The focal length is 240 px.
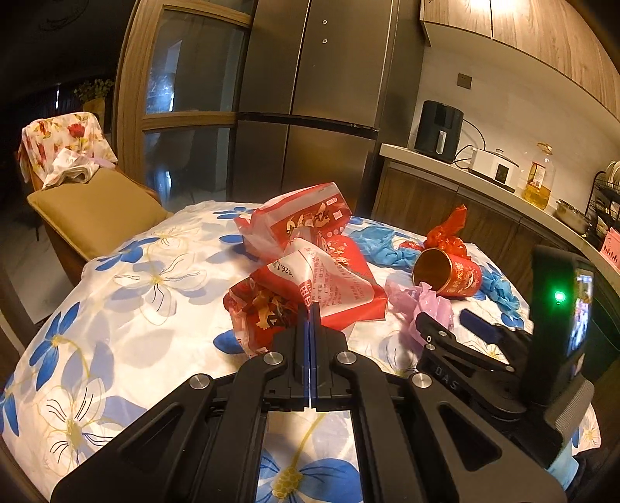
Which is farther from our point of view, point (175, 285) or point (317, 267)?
point (175, 285)

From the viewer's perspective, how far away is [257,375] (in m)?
0.069

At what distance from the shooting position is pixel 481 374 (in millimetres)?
97

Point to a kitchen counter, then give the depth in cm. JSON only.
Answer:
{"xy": [484, 182], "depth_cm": 66.4}

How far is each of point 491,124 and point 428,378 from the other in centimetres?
150.9

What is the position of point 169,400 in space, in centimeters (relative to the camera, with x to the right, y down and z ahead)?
(-4.3, 4.5, 5.4)

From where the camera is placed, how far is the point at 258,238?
24.7 cm

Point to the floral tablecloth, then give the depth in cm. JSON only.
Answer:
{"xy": [155, 310], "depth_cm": 18.1}

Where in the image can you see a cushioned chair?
(97,217)

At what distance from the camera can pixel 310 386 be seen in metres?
0.073

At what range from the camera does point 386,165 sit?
87.5cm

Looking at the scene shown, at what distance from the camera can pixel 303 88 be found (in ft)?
2.571

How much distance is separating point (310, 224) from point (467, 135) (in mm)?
1302

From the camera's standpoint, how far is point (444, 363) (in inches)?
4.50

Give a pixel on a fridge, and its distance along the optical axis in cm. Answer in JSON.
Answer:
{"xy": [310, 116], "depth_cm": 82.4}

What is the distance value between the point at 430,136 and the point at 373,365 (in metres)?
1.202

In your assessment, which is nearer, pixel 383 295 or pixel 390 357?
pixel 383 295

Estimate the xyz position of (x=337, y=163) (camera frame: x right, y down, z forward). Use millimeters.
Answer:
(109, -338, 851)

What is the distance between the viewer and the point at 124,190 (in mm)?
560

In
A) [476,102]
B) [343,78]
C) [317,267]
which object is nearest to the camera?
[317,267]

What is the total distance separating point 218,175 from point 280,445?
1.320 metres
